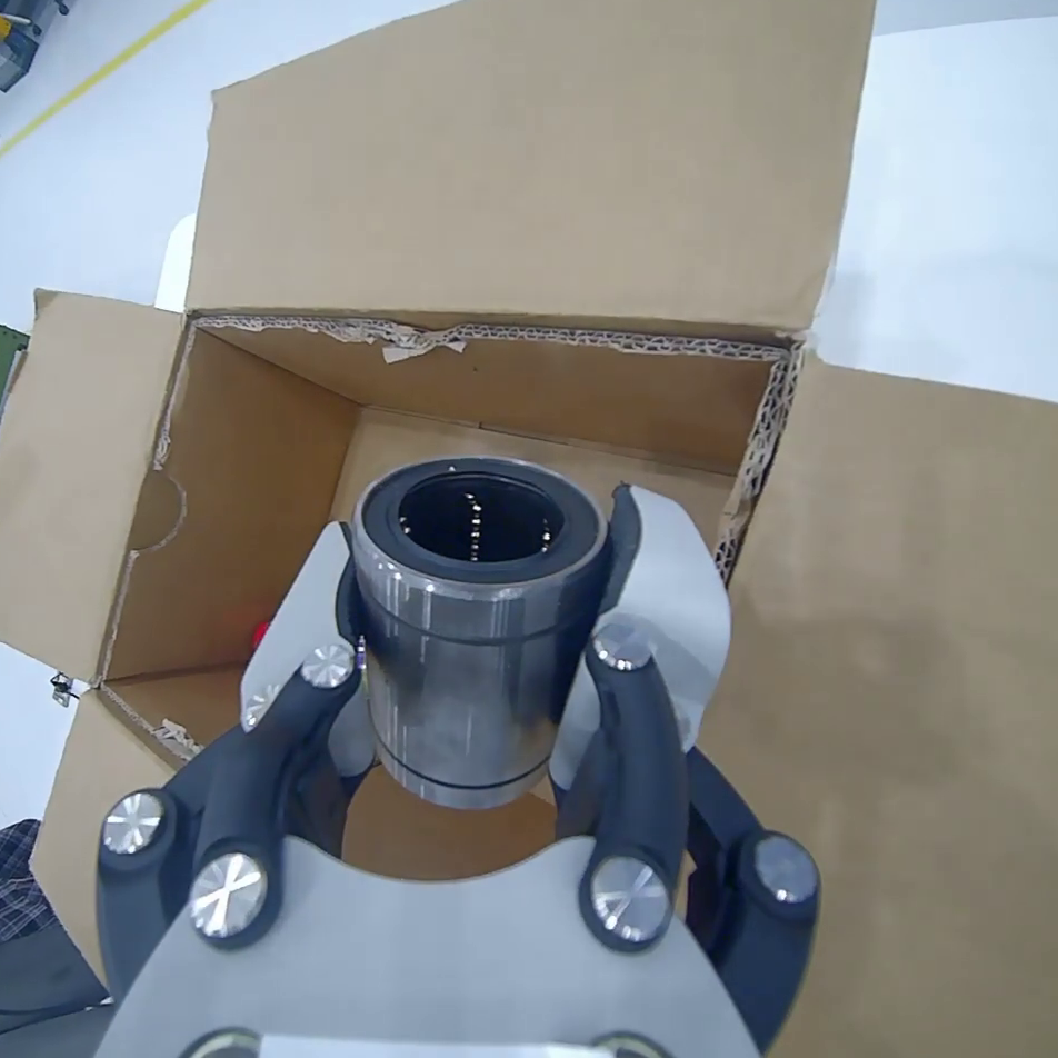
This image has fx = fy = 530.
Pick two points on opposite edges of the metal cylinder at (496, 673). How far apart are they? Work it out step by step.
Actual size ≈ 7.9 cm
Endpoints: (468, 457), (513, 799)
Size in pixels = √((513 − 468)² + (799 − 457)²) = 345 px
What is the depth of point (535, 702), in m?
0.10
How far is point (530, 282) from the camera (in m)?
0.19
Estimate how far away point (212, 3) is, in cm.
175.9
